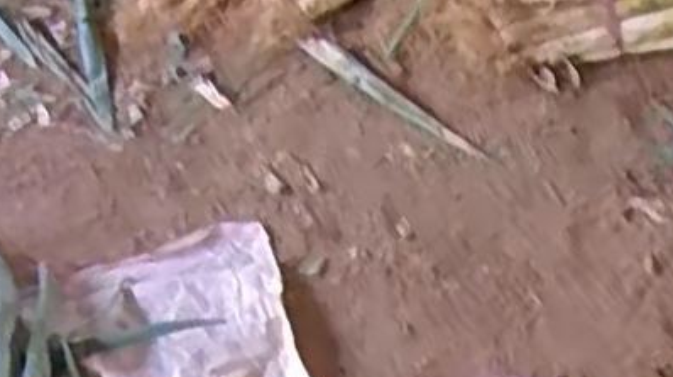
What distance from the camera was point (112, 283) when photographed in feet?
3.921

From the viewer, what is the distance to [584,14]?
142.0 centimetres

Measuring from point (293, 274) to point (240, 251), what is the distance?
0.064 m

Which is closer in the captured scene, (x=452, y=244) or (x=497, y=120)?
(x=452, y=244)

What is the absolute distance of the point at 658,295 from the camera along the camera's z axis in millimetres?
1108

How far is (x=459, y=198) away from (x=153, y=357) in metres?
0.381

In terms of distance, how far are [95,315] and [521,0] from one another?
2.219 feet

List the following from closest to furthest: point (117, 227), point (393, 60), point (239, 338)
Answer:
point (239, 338), point (117, 227), point (393, 60)

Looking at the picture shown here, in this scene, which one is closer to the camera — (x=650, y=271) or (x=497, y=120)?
(x=650, y=271)

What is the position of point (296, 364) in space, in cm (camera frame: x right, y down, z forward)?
(-3.9, 17.4, 110.3)

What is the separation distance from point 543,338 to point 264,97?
1.729 ft

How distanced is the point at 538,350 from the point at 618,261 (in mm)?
146

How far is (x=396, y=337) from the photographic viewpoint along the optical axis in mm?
1129

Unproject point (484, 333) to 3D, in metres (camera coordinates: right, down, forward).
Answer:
(0.149, 0.146, 1.110)

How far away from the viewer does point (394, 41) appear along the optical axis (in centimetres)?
150.4

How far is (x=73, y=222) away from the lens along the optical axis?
1.375 m

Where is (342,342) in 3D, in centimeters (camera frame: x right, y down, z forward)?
(0.6, 15.6, 112.7)

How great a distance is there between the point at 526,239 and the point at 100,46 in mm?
659

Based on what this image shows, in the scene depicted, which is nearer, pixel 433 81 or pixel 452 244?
pixel 452 244

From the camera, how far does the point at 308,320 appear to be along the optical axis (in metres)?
1.160

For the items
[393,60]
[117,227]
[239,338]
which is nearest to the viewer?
[239,338]

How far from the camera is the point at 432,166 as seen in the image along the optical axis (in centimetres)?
127.8

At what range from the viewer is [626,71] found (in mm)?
1414
